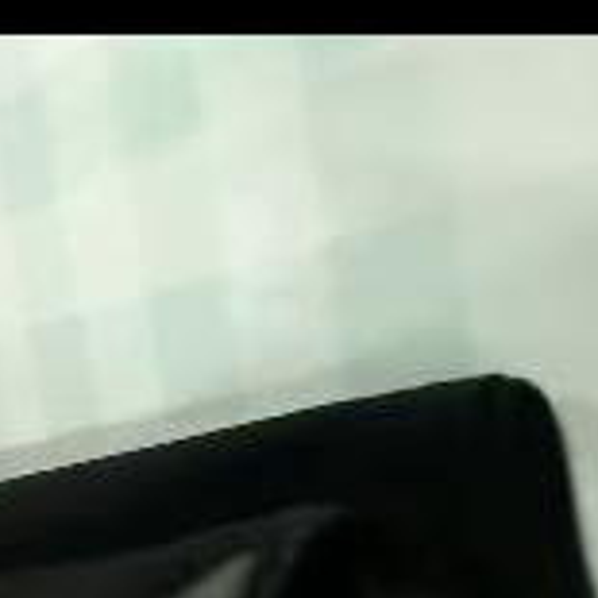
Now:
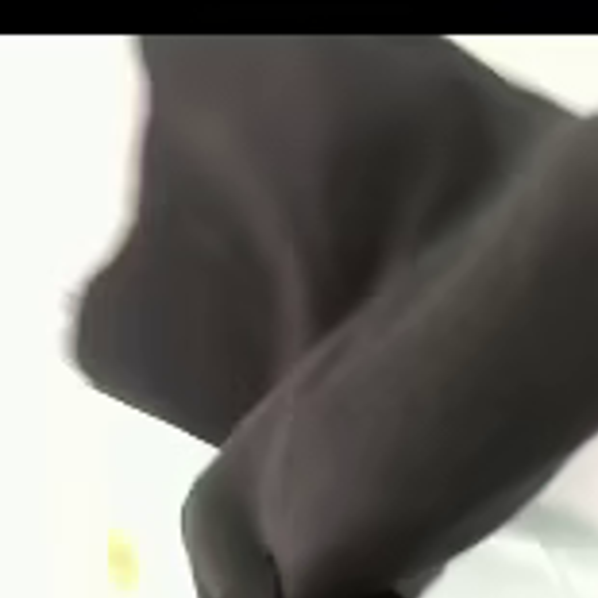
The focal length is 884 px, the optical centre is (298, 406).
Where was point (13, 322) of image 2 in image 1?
out of view
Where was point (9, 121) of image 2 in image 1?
out of view
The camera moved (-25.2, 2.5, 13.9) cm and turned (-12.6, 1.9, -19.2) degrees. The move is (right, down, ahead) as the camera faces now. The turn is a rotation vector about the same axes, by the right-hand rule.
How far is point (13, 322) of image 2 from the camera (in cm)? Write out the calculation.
Same point in image 1: out of view, so can't triangulate
Depth ≈ 56.1 cm
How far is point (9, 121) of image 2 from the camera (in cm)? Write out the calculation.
Same point in image 1: out of view, so can't triangulate
Depth ≈ 53.4 cm
